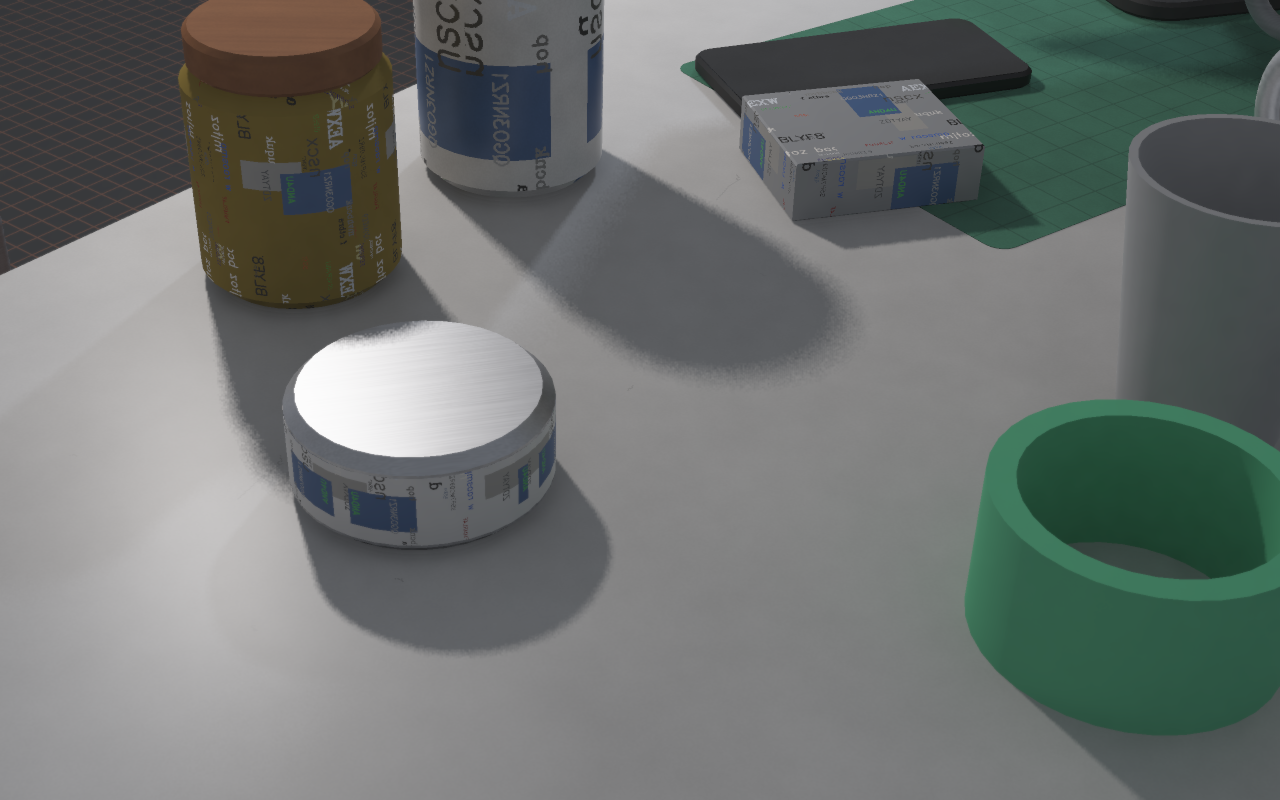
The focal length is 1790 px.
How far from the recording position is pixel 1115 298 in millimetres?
683

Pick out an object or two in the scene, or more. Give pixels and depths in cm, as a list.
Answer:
- box [859, 149]: 72.5 cm
- cup [1204, 270]: 55.0 cm

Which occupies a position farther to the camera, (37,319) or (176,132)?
(176,132)

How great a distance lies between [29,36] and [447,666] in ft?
8.787

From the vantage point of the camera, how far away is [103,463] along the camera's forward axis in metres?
0.580

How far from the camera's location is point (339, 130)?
0.623 metres

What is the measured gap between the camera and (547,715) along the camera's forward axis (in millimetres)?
489

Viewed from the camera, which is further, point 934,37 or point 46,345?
point 934,37

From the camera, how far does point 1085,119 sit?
2.675 ft

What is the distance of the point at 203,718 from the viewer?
48.5 cm

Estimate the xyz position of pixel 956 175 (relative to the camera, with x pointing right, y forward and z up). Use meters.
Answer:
(0.130, 0.736, 0.092)

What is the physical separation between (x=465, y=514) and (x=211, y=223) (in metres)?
0.179

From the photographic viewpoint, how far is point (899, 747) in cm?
48.2

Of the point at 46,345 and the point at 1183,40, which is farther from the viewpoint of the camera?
the point at 1183,40

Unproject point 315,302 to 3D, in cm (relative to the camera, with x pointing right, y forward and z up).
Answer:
(-11.9, 65.6, 3.6)

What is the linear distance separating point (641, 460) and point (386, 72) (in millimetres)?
173

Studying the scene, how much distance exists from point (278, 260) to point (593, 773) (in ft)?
0.839

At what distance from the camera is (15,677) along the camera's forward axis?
1.628ft
